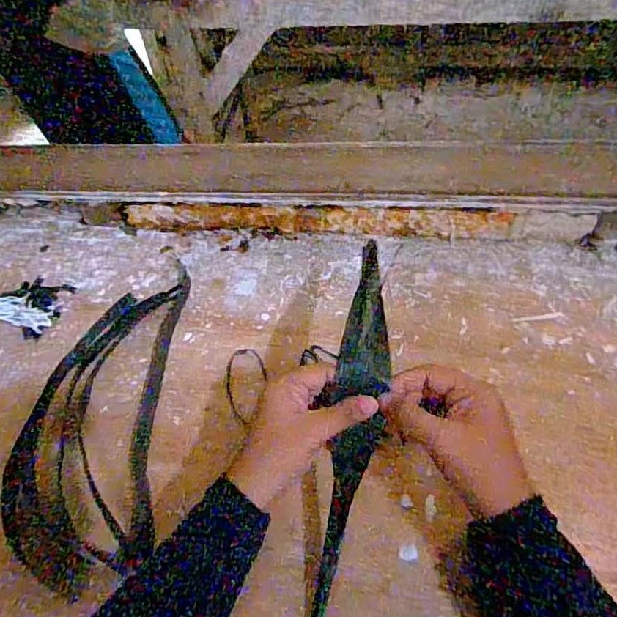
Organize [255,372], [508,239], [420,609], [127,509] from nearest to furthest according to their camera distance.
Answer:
1. [420,609]
2. [127,509]
3. [255,372]
4. [508,239]

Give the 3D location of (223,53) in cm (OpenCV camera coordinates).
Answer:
(-24.5, -73.0, 140.0)

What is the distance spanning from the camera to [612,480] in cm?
43.9

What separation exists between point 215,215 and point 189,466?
1.039 feet

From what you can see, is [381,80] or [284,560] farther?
[381,80]

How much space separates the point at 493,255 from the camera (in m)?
0.597

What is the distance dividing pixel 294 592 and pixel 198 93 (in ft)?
4.574

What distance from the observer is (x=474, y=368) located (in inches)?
19.94

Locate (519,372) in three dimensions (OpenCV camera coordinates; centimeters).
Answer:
(19.7, 5.9, 50.1)

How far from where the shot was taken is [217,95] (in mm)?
1470

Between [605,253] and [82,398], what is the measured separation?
1.895 feet

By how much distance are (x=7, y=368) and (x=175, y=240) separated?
0.795ft

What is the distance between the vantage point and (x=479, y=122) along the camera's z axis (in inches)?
32.61

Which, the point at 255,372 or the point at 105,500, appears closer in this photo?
the point at 105,500

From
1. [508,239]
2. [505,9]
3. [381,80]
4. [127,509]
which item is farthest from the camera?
[505,9]

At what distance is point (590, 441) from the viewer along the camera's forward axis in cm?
45.9

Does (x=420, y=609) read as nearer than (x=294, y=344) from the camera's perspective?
Yes

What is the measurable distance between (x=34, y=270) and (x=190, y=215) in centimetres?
21.1

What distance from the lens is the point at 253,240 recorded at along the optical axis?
2.112 feet

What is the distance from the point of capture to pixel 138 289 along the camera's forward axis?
1.959 ft

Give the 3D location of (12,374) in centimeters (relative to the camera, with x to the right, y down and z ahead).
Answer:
(-31.7, 7.0, 53.7)

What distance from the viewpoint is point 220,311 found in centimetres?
56.9

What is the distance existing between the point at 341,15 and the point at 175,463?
128.2cm
